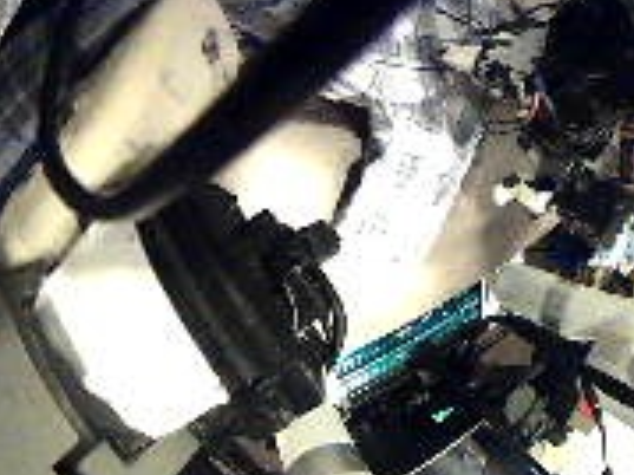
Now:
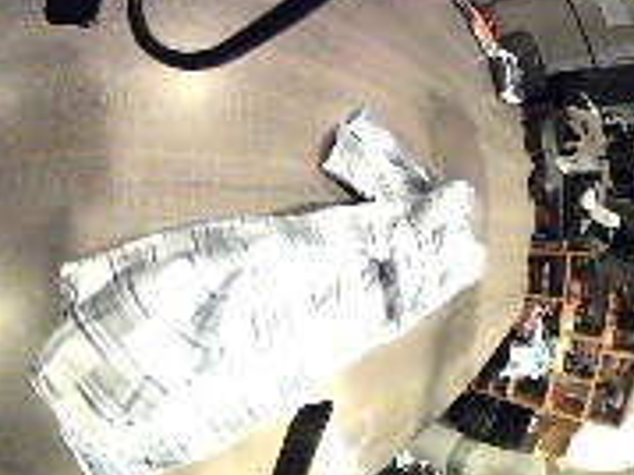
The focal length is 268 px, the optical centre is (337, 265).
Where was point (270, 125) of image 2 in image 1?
out of view
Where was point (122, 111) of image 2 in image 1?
out of view
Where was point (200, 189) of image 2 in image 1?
out of view
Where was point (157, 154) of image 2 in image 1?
out of view
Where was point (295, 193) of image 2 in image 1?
out of view
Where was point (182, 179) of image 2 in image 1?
out of view
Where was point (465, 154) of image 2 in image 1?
out of view
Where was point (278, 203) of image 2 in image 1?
out of view
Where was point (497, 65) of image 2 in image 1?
out of view
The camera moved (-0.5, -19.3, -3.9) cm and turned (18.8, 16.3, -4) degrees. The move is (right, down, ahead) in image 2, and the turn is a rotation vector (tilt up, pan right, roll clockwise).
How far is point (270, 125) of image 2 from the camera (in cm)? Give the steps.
In image 1: out of view, so can't triangulate
Estimated depth ≈ 22.7 cm
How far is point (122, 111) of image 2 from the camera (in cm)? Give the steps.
In image 1: out of view, so can't triangulate
Estimated depth ≈ 14.8 cm
